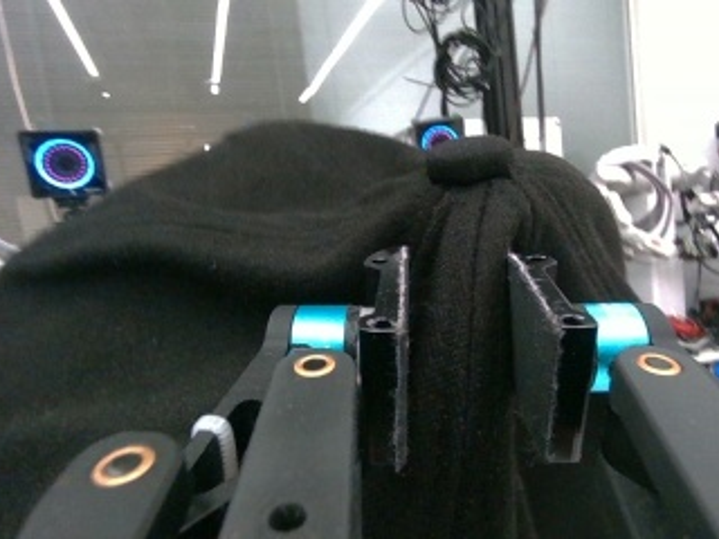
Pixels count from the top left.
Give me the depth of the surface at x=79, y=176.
approx. 989 mm

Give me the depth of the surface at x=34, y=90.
approx. 2207 mm

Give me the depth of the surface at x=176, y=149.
approx. 2383 mm

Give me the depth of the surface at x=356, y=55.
approx. 2626 mm

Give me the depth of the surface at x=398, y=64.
approx. 2692 mm

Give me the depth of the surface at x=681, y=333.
approx. 2527 mm

